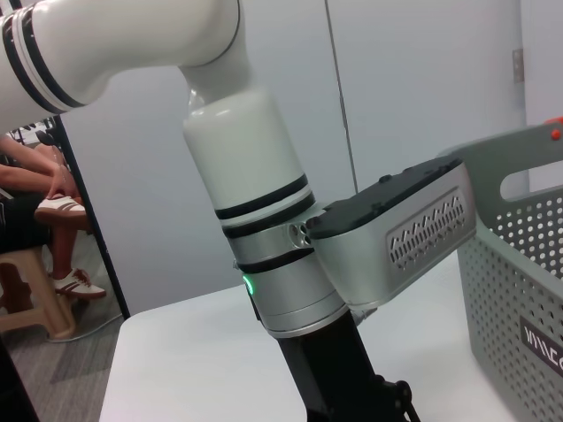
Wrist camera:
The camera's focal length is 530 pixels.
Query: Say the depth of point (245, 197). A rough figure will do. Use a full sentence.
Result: In this image, the depth of point (245, 197) is roughly 31 cm.
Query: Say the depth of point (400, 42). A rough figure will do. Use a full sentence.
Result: In this image, the depth of point (400, 42) is roughly 73 cm.
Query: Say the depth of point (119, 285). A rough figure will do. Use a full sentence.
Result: In this image, the depth of point (119, 285) is roughly 87 cm.
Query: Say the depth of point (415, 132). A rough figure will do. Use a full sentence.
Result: In this image, the depth of point (415, 132) is roughly 78 cm.
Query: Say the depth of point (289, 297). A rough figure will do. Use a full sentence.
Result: In this image, the depth of point (289, 297) is roughly 32 cm.
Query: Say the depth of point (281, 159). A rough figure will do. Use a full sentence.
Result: In this image, the depth of point (281, 159) is roughly 32 cm.
